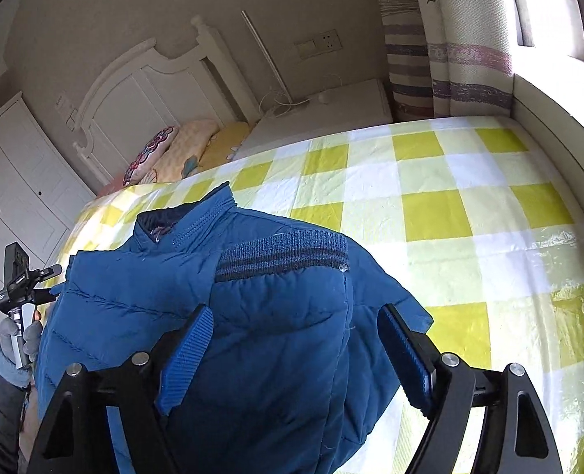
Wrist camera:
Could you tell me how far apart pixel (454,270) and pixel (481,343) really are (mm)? 57 millimeters.
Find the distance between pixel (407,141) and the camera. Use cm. 26.8 centimeters.
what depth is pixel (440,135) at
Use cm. 25.3 centimeters.
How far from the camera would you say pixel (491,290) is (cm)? 13.1 centimeters.
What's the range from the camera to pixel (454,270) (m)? 0.154 meters.
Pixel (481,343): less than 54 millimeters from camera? No.
